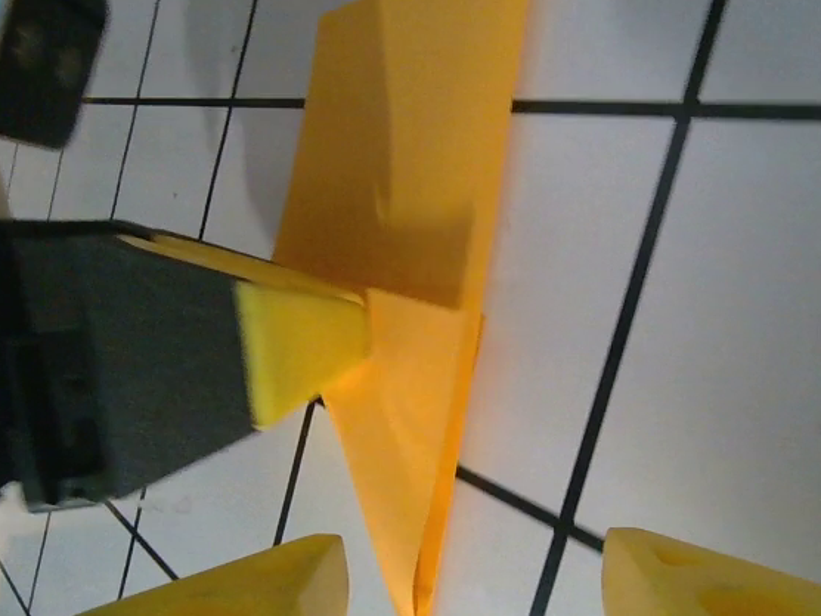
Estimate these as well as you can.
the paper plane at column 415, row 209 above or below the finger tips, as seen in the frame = above
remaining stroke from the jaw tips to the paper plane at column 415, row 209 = 108 millimeters
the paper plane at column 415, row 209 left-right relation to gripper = left
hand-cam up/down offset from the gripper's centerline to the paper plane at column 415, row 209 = up: 31 millimeters
